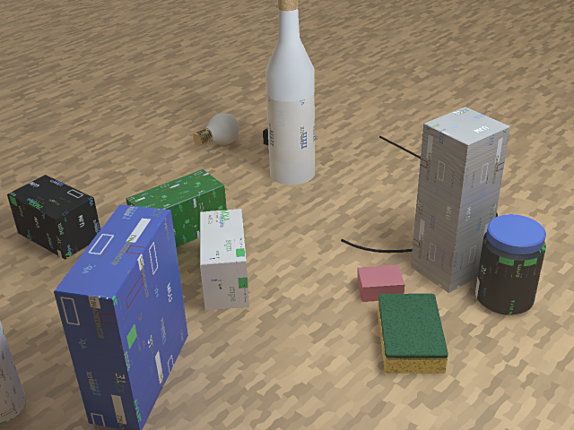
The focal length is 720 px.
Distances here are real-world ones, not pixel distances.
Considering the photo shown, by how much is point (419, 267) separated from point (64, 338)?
1.562 feet

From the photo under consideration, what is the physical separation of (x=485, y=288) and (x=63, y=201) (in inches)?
23.48

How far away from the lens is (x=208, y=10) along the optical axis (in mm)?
1958

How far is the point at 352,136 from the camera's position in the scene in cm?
132.8

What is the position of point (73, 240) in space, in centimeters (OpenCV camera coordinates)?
(-30.9, 3.7, 103.8)

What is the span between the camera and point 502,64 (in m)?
1.588

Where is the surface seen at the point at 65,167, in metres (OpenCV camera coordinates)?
(-0.389, -0.083, 1.261)

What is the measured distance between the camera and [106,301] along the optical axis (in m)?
0.673

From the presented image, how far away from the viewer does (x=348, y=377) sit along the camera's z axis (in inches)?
32.94

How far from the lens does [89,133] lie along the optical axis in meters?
1.370

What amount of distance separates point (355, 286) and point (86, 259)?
1.280ft

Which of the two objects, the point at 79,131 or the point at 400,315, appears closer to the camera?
the point at 400,315

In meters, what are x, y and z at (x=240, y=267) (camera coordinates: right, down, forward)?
(-0.058, 0.066, 0.904)

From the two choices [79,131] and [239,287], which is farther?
[79,131]

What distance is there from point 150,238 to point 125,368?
0.134 m

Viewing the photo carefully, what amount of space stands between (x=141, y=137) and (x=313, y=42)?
0.576 metres

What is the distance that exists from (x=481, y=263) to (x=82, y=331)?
49.3 cm

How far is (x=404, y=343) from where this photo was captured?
83.7 centimetres

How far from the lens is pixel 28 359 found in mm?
871

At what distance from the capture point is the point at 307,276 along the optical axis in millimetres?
993
